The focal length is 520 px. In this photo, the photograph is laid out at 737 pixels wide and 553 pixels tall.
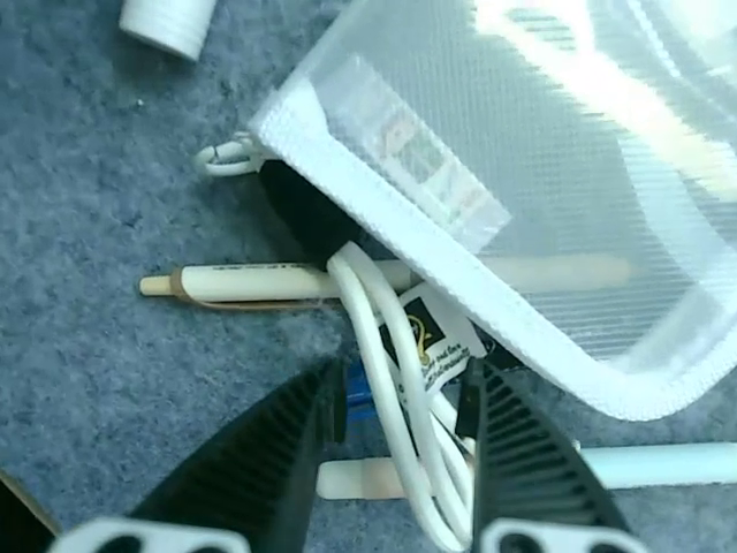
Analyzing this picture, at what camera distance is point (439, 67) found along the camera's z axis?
14.5 centimetres

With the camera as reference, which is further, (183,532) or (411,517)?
(411,517)

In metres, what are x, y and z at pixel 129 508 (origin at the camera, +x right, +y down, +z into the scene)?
(-0.082, 0.075, 0.169)

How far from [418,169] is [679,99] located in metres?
0.080

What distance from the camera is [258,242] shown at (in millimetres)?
156

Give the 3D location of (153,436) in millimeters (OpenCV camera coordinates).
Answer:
(-72, 50, 165)

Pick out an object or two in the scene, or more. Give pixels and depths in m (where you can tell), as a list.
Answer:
- paper tag (435,334): 0.149 m
- mesh pouch (518,172)
- cream pen (252,281): 0.150 m
- white pen (645,463): 0.159 m
- looped white cord (380,346)

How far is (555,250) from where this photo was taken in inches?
6.09

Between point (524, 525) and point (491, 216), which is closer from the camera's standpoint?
point (524, 525)

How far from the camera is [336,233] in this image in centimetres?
14.2

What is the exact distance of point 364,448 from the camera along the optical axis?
0.168m

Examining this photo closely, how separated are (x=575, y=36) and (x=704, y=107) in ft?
0.145

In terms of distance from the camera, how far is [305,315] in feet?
0.524

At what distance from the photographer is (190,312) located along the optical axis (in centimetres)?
15.9

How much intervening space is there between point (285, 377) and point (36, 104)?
10.7 cm

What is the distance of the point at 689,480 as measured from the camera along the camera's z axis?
0.535ft

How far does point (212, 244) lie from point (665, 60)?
0.142 m

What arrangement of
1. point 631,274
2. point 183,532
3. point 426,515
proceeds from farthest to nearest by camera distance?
point 631,274 > point 426,515 > point 183,532
